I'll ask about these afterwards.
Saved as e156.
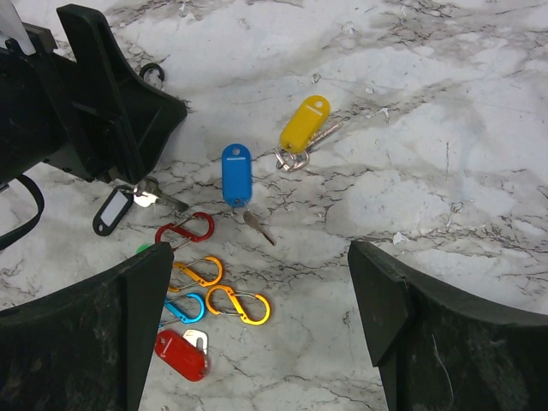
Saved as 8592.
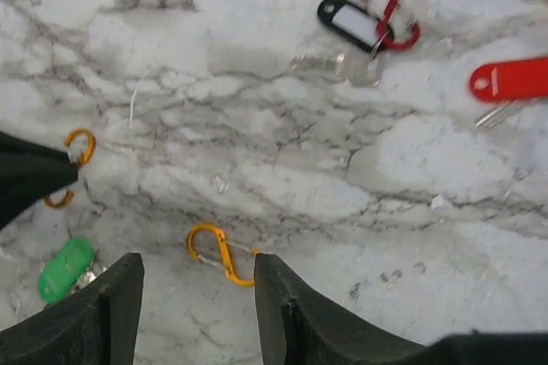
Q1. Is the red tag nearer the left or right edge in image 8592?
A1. Right

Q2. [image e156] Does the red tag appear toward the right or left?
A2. Left

